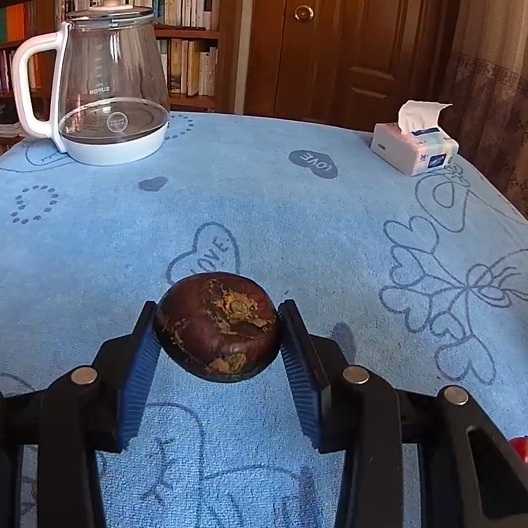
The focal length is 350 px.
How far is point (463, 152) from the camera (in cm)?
88.9
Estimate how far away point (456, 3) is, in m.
0.909
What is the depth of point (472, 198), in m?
0.397
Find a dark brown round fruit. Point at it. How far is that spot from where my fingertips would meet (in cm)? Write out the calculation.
Where the fingertips would meet: pixel (219, 310), depth ≈ 13.1 cm
Dark brown round fruit: pixel (215, 323), depth ≈ 9.9 cm
Forward = object depth - fingertip depth = 9.9 - 13.1 = -3.2 cm
Right of the fingertips ≈ -0.1 cm
Down from the fingertips ≈ -0.5 cm
Distance = √(forward² + right² + down²) = √((-3.2)² + (-0.1)² + (-0.5)²) = 3.2 cm
